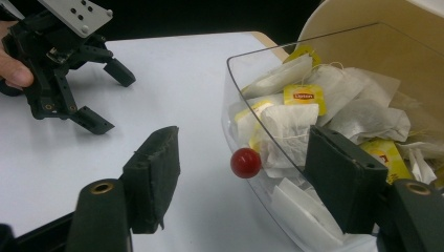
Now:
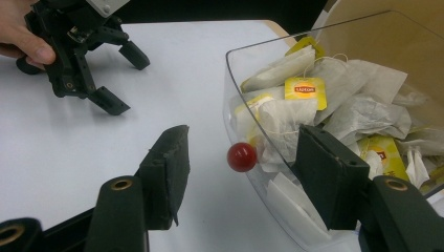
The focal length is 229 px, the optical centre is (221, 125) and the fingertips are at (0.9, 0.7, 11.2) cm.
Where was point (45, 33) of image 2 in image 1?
[22, 55]
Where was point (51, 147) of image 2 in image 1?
[32, 171]
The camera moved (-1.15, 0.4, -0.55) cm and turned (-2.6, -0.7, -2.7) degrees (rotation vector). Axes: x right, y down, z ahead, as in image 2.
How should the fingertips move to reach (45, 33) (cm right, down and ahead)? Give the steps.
Match in image 1: (22, 55)
Lens distortion: small
Corrected for the turn = (22, 55) rotated by (2.6, 0.7, 2.7) degrees = (28, 35)
Shift in x = 28 - 45 = -17 px
Pixels from centre = 28 - 221 = -193 px
Depth = (focal length * move right - pixels from centre * move ahead) / shift = (229 * (-1.15) - (-193) * (-0.55)) / (-17) = (-263.35 - 106.15) / (-17) = -369.5 / (-17) = 21.7 cm
Right of the camera ~ -16.9 cm
Down from the camera ~ -8.9 cm
From the fingertips = (right, down, depth) - fingertips = (-16.9, -8.9, 21.7) - (0.9, 0.7, 11.2) = (-17.8, -9.6, 10.5) cm
Between the fingers? no
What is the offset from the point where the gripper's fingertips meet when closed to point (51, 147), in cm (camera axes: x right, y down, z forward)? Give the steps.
Match in image 1: (32, 171)
Lens distortion: small
Corrected for the turn = (32, 171) rotated by (2.6, 0.7, 2.7) degrees = (36, 151)
Shift in x = 36 - 51 = -15 px
Pixels from centre = 36 - 221 = -185 px
Depth = (focal length * move right - pixels from centre * move ahead) / shift = (229 * (-1.15) - (-185) * (-0.55)) / (-15) = (-263.35 - 101.75) / (-15) = -365.1 / (-15) = 24.3 cm
Right of the camera ~ -18.3 cm
Down from the camera ~ 2.3 cm
From the fingertips = (right, down, depth) - fingertips = (-18.3, 2.3, 24.3) - (0.9, 0.7, 11.2) = (-19.2, 1.6, 13.1) cm
Between the fingers? no
